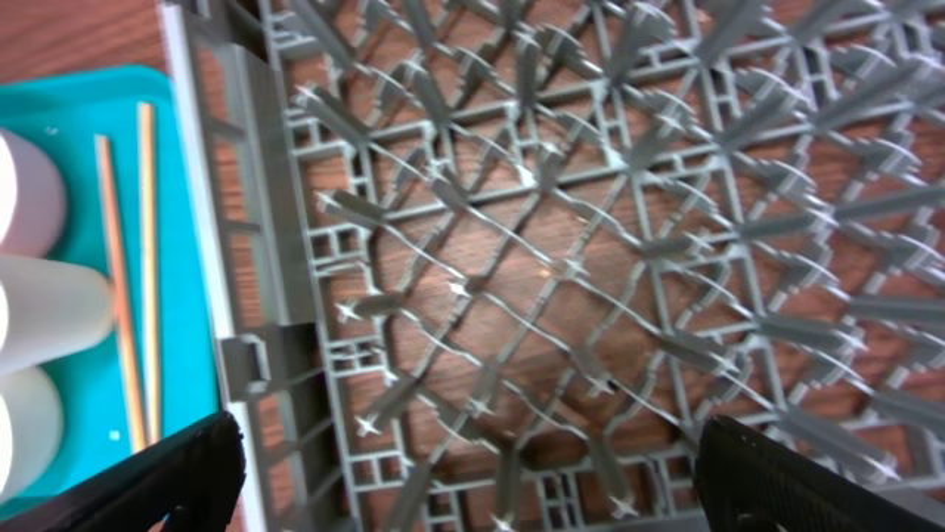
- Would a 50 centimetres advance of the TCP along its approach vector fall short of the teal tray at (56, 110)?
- no
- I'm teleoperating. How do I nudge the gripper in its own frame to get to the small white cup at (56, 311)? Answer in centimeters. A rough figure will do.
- left 24 centimetres, down 7 centimetres, forward 17 centimetres
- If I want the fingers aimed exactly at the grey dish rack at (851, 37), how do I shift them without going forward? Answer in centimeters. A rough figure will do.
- right 22 centimetres, up 8 centimetres
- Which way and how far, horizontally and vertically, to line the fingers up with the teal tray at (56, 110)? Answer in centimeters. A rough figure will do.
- left 30 centimetres, up 3 centimetres
